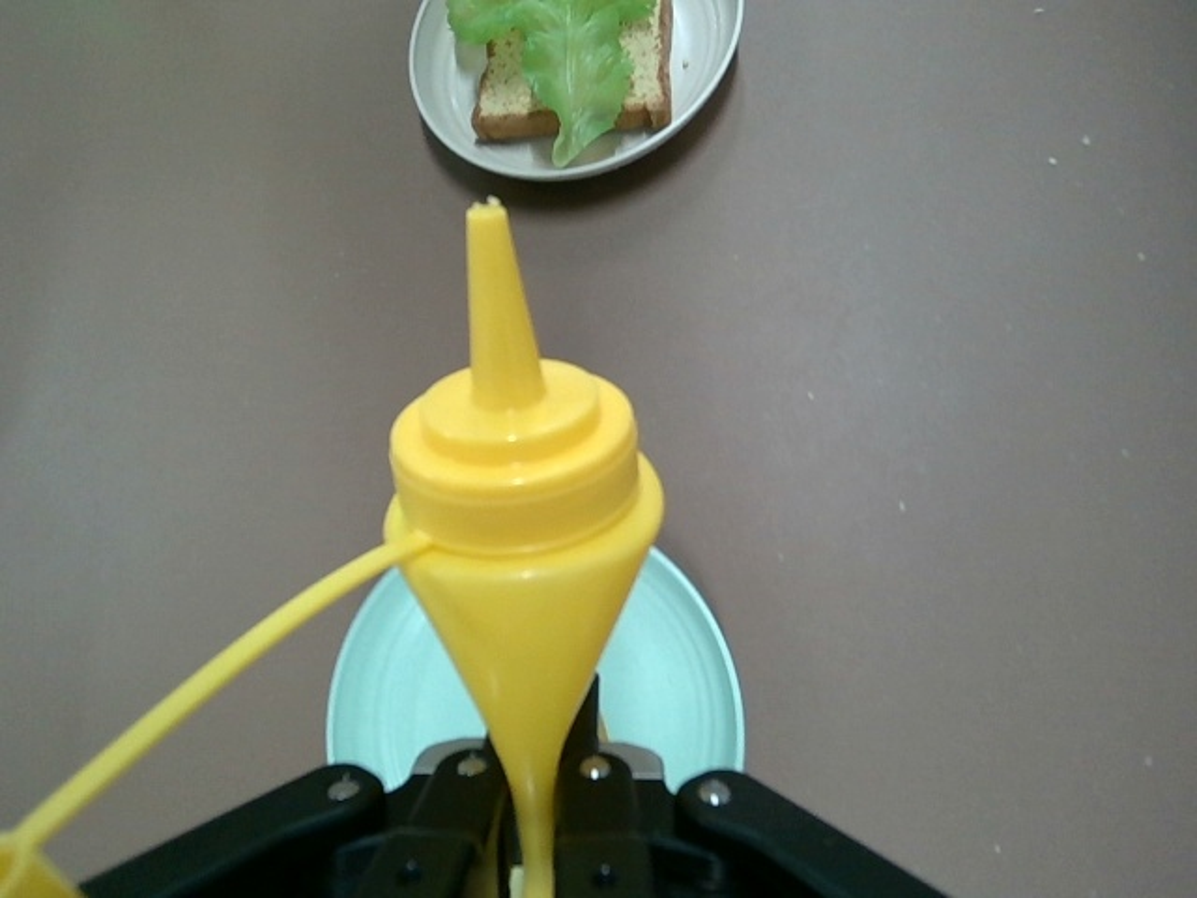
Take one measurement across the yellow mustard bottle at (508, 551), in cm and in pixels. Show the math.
True size ≈ 4.1 cm
Opposite edges: (413, 588), (660, 493)
Size in the image = √((660 − 413)² + (588 − 493)²) = 265 px
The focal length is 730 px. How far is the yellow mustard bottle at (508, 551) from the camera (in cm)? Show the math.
Distance from the camera = focal length × true size / size in the image = 730 × 4.1 / 265 = 11.3 cm
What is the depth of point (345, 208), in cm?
44.6
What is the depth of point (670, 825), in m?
0.11
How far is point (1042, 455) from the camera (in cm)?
33.3
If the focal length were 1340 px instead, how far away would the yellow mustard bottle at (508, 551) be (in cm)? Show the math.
Distance from the camera = focal length × true size / size in the image = 1340 × 4.1 / 265 = 20.7 cm
